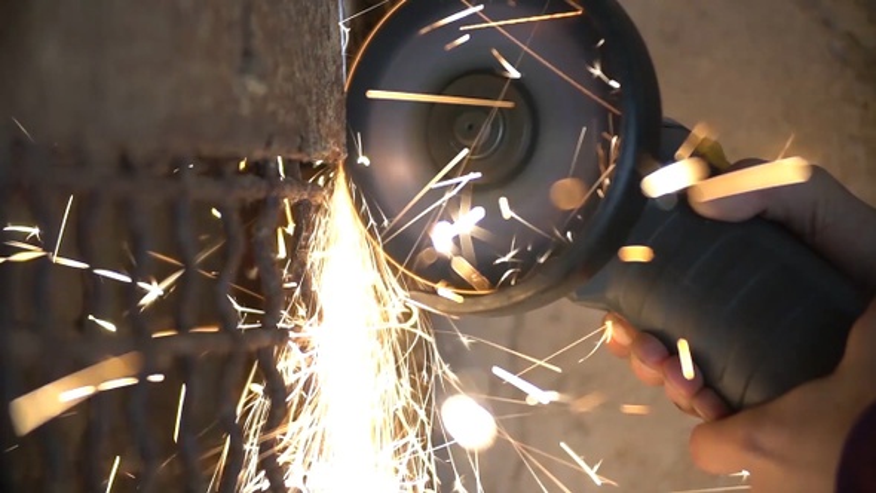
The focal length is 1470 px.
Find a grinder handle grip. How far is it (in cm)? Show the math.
Location: (735, 302)
Endpoints: (613, 260), (842, 343)
Size in the image = √((842 - 613)² + (343 - 260)²) = 244 px
Real size ≈ 10.5 cm
Depth = focal length × real size / size in the image = 1470 × 10.5 / 244 = 63.3 cm
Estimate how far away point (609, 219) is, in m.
0.609
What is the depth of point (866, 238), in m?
0.669
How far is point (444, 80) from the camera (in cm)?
63.9
